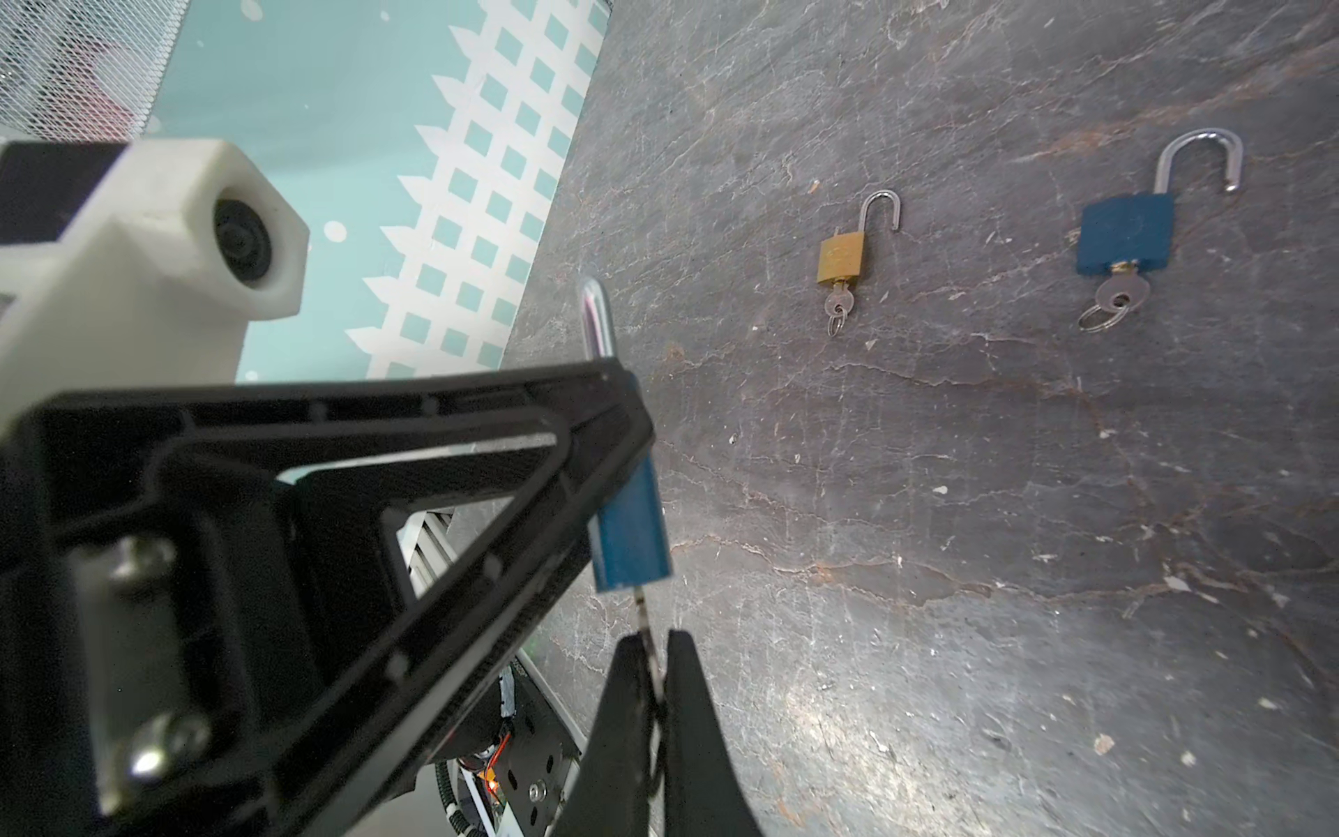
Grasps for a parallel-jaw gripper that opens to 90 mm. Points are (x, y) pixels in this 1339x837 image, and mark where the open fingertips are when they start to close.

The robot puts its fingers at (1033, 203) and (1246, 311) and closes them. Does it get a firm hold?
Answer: Yes

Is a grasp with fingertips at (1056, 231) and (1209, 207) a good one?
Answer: Yes

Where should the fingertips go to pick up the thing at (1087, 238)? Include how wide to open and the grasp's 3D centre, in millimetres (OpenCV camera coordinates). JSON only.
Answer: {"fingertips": [[1043, 269], [1218, 249]], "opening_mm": 47, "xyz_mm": [176, -50, 178]}

